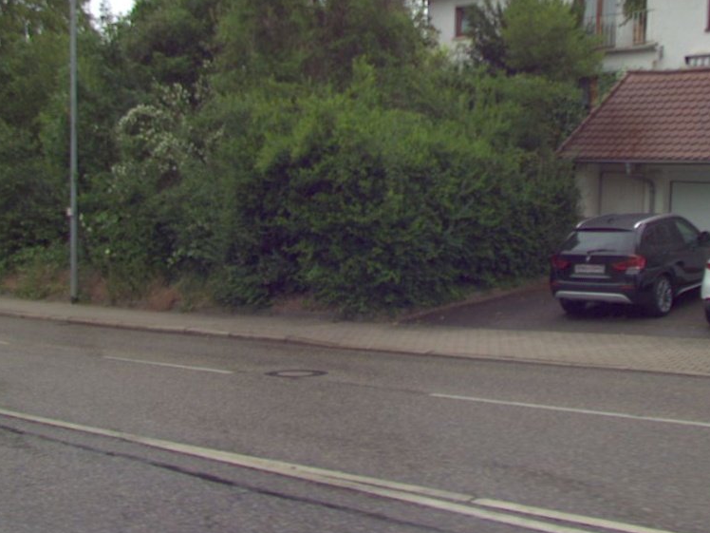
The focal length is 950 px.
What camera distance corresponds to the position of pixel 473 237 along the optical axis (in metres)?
18.0

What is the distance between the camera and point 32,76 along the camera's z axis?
1264 inches

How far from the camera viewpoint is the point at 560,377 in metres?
10.6

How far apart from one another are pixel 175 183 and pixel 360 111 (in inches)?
295

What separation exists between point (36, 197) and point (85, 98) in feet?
19.5

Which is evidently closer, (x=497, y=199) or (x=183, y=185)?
(x=497, y=199)

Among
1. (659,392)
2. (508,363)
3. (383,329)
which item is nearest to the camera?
(659,392)

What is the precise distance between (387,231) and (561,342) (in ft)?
14.4

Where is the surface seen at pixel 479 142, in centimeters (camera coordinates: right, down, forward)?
(238, -231, 1803)

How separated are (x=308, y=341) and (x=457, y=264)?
4227mm

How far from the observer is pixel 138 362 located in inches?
490

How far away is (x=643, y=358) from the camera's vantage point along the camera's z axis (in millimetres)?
11838

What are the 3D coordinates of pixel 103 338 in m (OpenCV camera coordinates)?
(-4.22, 1.18, 15.92)

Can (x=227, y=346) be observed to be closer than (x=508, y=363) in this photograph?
No

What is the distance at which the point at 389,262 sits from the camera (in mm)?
17107

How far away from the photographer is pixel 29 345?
14834 mm

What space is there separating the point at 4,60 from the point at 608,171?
23.2 metres

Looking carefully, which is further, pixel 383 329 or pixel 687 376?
pixel 383 329

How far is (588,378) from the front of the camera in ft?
34.2

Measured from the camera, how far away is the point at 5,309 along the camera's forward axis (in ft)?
77.6

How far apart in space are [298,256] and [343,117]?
436 cm

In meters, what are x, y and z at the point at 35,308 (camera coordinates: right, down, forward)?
(-7.94, 0.99, 23.48)

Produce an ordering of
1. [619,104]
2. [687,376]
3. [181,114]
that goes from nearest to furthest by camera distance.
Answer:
[687,376]
[619,104]
[181,114]
